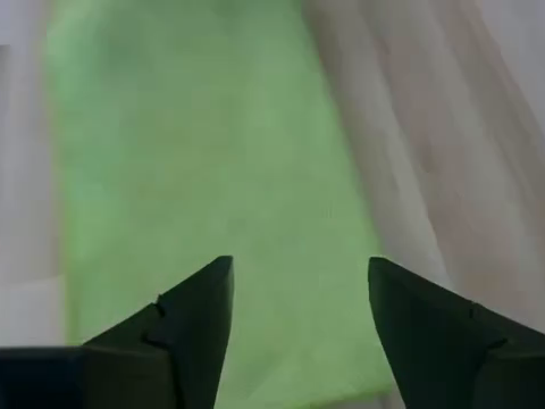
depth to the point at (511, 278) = 17 cm
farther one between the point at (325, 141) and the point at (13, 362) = the point at (325, 141)
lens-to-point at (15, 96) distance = 22 cm
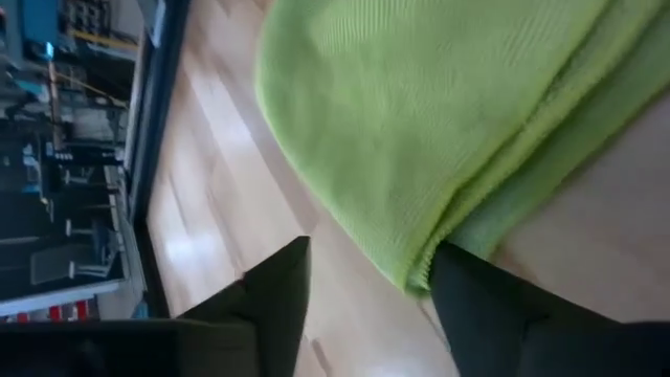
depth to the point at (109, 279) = 413 cm
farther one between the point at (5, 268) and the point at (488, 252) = the point at (5, 268)
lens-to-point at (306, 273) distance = 9 cm
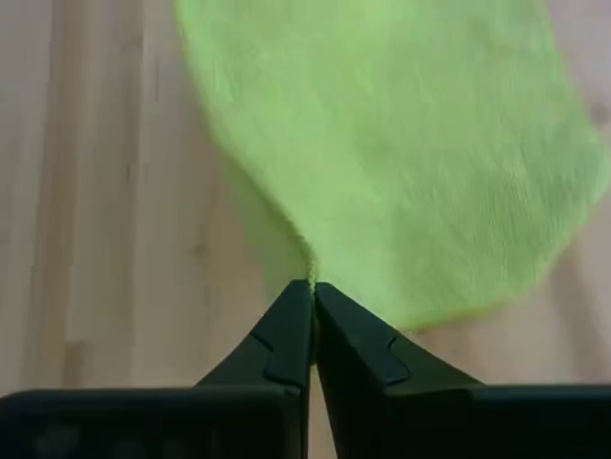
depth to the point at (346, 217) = 25 cm
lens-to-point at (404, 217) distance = 25 cm
